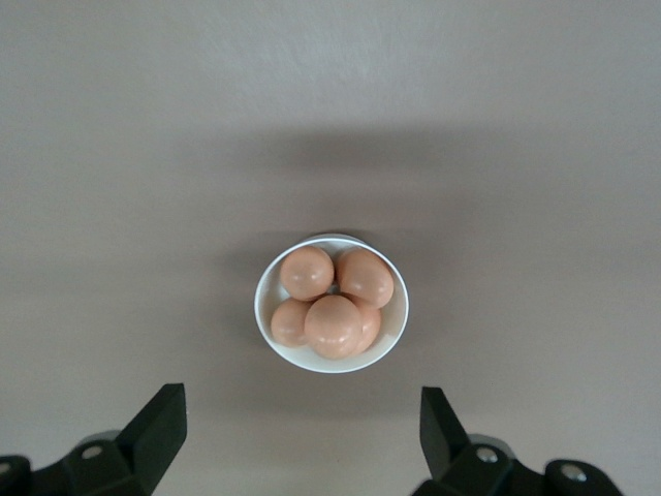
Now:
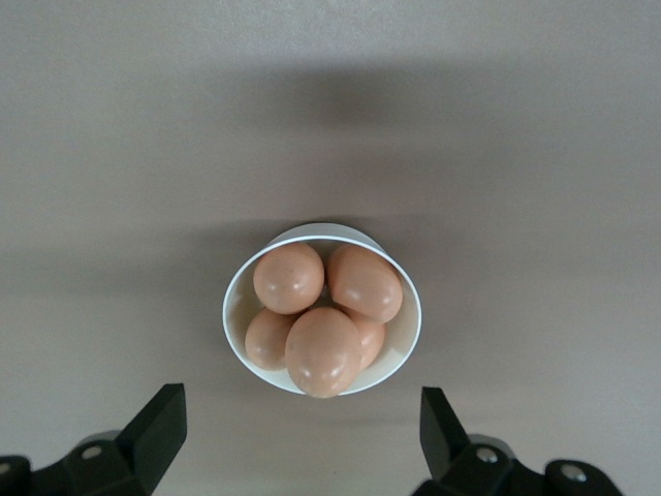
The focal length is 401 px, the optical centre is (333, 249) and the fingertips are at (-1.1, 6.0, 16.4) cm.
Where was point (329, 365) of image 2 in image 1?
[338, 334]
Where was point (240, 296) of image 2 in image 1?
[269, 287]
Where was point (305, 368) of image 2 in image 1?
[320, 336]
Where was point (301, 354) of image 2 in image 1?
[317, 327]
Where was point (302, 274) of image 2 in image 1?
[317, 268]
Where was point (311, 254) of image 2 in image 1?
[324, 255]
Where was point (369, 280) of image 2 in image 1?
[368, 274]
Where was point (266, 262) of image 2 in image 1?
[290, 259]
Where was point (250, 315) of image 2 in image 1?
[276, 303]
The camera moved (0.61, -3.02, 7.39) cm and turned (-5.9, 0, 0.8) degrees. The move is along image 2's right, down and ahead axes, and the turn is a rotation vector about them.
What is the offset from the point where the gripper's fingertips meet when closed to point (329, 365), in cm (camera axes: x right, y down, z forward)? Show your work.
In image 1: (338, 334)
Lens distortion: small
With the camera's turn undone = (338, 334) rotated by (5.9, 0, -0.8) degrees = (339, 292)
Disparity in y = 292 - 365 = -73 px
Pixels from centre = 292 - 249 = 43 px
Depth = (focal length * move down - pixels from centre * move ahead) / disparity = (401 * (-3.02) - 43 * 7.39) / (-73) = (-1211.02 - 317.77) / (-73) = -1528.79 / (-73) = 20.9 cm
Right of the camera = (x - centre x) * depth / focal length = (329 - 333) * 20.9 / 401 = -0.2 cm
Down from the camera = (y - centre y) * depth / focal length = (365 - 249) * 20.9 / 401 = 6.0 cm
From the fingertips = (right, down, depth) - fingertips = (-0.2, 6.0, 20.9) - (-1.1, 6.0, 16.4) = (0.9, 0.0, 4.5) cm
Between the fingers? no
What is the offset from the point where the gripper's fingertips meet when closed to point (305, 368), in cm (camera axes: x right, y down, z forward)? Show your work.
In image 1: (320, 336)
Lens distortion: small
With the camera's turn undone = (320, 336) rotated by (5.9, 0, -0.8) degrees = (321, 294)
Disparity in y = 294 - 368 = -74 px
Pixels from centre = 294 - 249 = 45 px
Depth = (focal length * move down - pixels from centre * move ahead) / disparity = (401 * (-3.02) - 45 * 7.39) / (-74) = (-1211.02 - 332.55) / (-74) = -1543.57 / (-74) = 20.9 cm
Right of the camera = (x - centre x) * depth / focal length = (305 - 333) * 20.9 / 401 = -1.5 cm
Down from the camera = (y - centre y) * depth / focal length = (368 - 249) * 20.9 / 401 = 6.2 cm
From the fingertips = (right, down, depth) - fingertips = (-1.5, 6.2, 20.9) - (-1.1, 6.0, 16.4) = (-0.4, 0.2, 4.5) cm
Between the fingers? no
